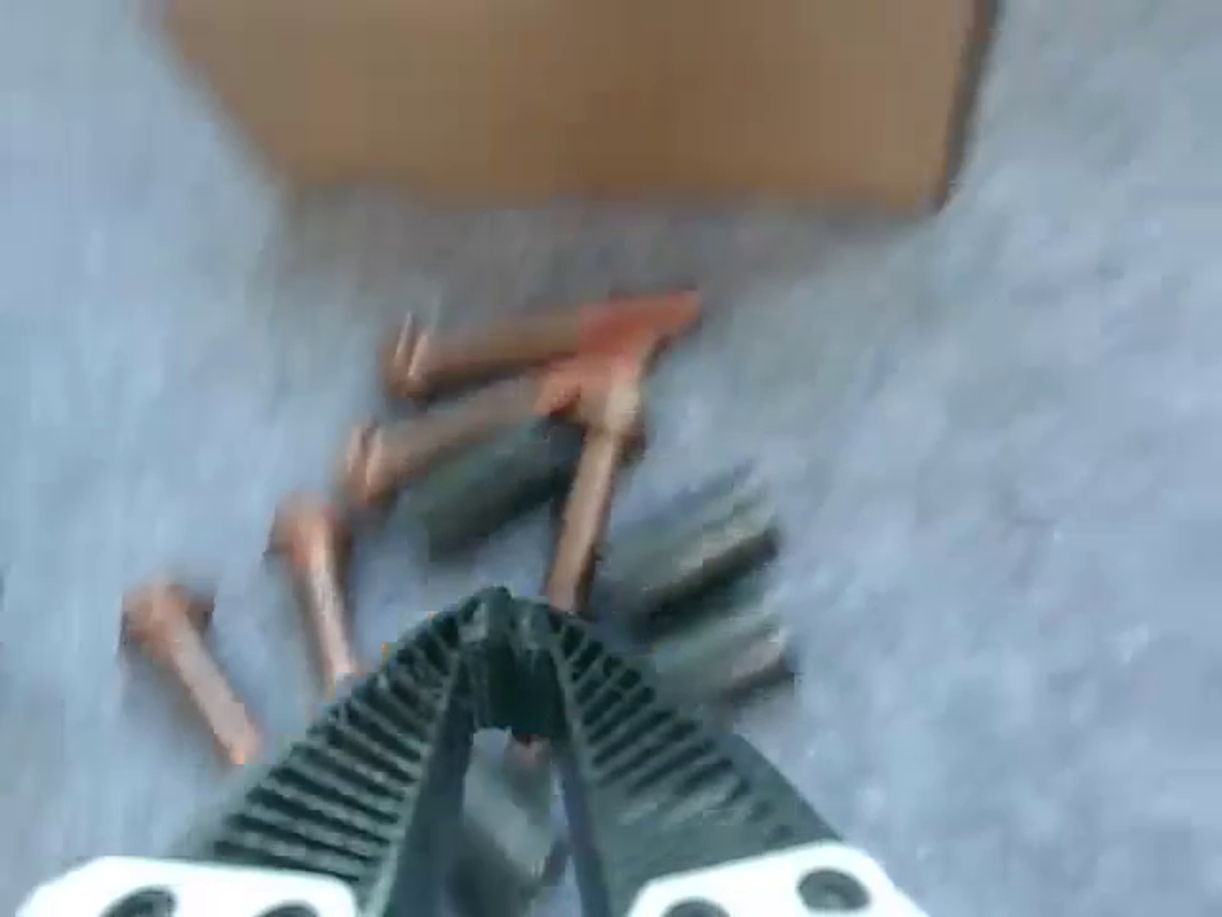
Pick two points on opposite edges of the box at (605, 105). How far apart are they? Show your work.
Actual size ≈ 17.9 cm
Endpoints: (222, 105), (969, 105)
Size in pixels = 969 - 222 = 747 px
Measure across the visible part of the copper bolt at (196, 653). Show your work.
Actual size ≈ 3.9 cm
Endpoints: (140, 588), (250, 715)
Size in pixels = √((250 - 140)² + (715 - 588)²) = 168 px
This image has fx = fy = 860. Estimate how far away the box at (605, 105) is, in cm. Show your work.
Depth = focal length × actual size / size in pixels = 860 × 17.9 / 747 = 20.6 cm
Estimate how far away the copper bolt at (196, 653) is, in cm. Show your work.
Depth = focal length × actual size / size in pixels = 860 × 3.9 / 168 = 20.0 cm
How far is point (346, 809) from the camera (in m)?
0.085
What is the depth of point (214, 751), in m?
0.178
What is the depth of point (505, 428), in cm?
18.9
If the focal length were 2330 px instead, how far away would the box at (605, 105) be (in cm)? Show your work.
Depth = focal length × actual size / size in pixels = 2330 × 17.9 / 747 = 55.8 cm
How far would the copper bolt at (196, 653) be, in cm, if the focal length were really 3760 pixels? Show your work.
Depth = focal length × actual size / size in pixels = 3760 × 3.9 / 168 = 87.3 cm
